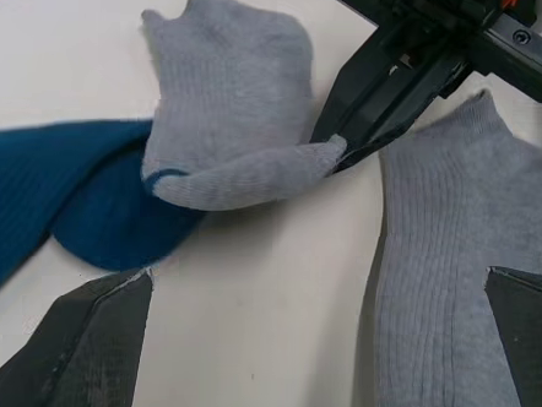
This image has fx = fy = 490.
Which is nearer to us in this shot, point x=502, y=144 or point x=416, y=343? Point x=416, y=343
Point x=443, y=372 — depth? 16.1 cm
Which is farther from the spot the photo was taken from, point x=182, y=144 or point x=216, y=171? Point x=182, y=144
Could you estimate how far point x=346, y=372 is from the camera? 17.0 cm
Check whether the distance from the camera to point x=191, y=271 is below 40 cm. (yes/no) Yes
In the actual world, point x=443, y=372 is how far from point x=346, y=372? 3.3 cm
